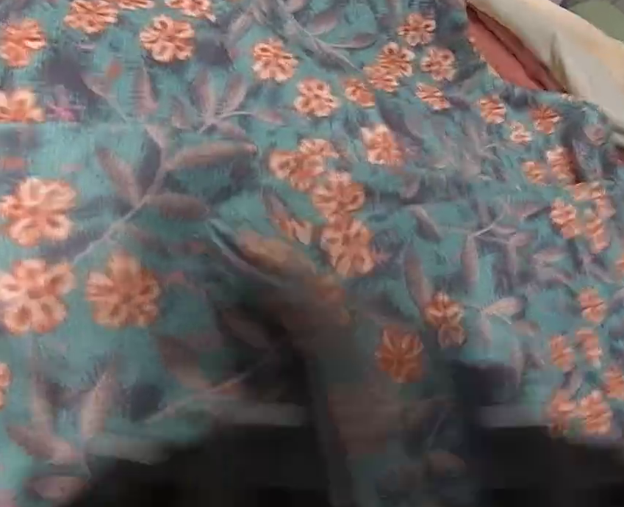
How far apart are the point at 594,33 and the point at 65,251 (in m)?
0.724

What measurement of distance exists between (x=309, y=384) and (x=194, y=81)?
10.4cm

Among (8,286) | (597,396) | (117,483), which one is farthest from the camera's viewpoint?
(597,396)

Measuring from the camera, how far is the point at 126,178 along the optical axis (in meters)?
0.118

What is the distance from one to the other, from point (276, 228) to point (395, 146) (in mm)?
71

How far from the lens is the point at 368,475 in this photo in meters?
0.110

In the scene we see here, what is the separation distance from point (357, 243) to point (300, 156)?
36 millimetres

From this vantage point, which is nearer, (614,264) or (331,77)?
(331,77)

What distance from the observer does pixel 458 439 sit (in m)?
0.127

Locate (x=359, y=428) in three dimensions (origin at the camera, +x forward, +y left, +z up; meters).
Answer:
(0.117, -0.011, -0.048)

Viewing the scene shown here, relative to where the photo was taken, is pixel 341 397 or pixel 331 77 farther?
pixel 331 77

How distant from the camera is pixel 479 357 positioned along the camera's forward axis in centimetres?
14.6

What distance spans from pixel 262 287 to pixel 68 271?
2.08 inches

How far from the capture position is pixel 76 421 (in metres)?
0.086

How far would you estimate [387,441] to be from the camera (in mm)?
118

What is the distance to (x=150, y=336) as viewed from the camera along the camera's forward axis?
0.104m

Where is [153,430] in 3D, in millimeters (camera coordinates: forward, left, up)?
(94, 37, -40)

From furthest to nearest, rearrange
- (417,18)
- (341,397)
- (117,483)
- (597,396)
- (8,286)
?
(417,18), (597,396), (341,397), (8,286), (117,483)

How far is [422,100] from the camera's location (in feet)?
0.677

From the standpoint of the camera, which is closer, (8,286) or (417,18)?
(8,286)

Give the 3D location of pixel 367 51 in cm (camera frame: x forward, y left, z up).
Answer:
(20.1, -2.5, 9.7)

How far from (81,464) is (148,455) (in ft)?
0.052

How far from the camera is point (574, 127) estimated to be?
223mm
